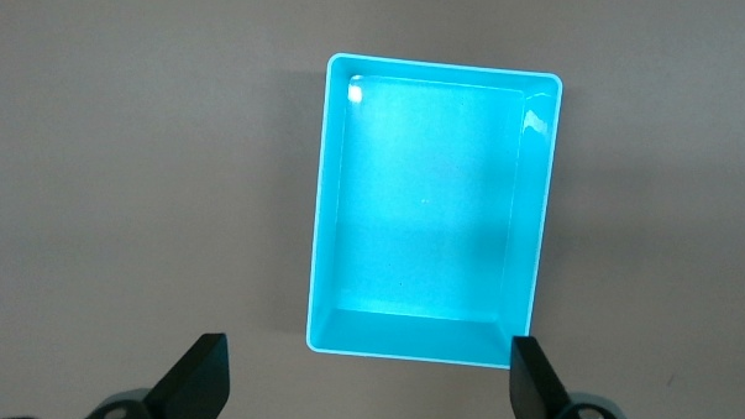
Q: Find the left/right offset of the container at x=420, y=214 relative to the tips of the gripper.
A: right: 0.04 metres
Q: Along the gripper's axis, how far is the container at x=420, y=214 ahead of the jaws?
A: around 0.44 metres
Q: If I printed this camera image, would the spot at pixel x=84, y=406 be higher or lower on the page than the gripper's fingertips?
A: lower
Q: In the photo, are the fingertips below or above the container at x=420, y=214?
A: below
